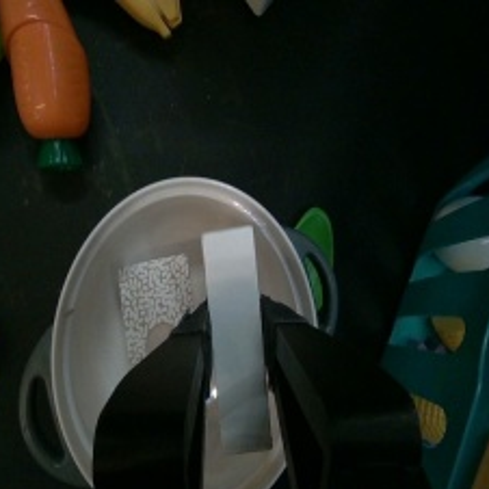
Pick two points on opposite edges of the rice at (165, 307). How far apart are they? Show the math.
Actual size: about 3.4 cm
Opposite edges: (121, 314), (191, 303)
Apparent size = sqrt((191 - 121)^2 + (314 - 303)^2) = 71 px
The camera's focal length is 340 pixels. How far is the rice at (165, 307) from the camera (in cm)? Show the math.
Depth = focal length * actual size / apparent size = 340 * 3.4 / 71 = 16.3 cm
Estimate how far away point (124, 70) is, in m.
0.182
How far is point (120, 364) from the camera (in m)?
0.167
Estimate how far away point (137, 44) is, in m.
0.183
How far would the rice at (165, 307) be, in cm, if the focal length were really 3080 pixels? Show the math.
Depth = focal length * actual size / apparent size = 3080 * 3.4 / 71 = 147.5 cm
